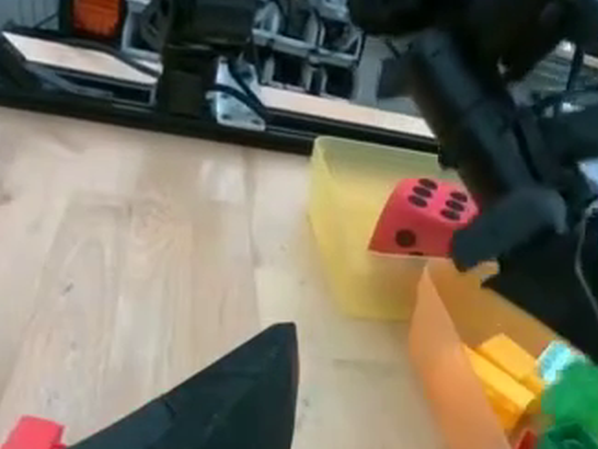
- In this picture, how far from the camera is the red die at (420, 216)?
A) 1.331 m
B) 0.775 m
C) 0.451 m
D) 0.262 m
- C
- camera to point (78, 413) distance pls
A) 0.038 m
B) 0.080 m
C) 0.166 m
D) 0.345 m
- D
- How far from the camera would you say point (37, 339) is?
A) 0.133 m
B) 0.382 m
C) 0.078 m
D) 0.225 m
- B
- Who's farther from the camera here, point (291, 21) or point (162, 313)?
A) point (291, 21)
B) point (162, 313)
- A
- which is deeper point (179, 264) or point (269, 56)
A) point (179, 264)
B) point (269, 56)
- B
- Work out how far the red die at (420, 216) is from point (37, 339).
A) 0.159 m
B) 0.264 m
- B
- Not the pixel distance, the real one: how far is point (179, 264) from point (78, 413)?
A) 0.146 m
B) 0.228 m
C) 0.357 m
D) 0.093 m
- A
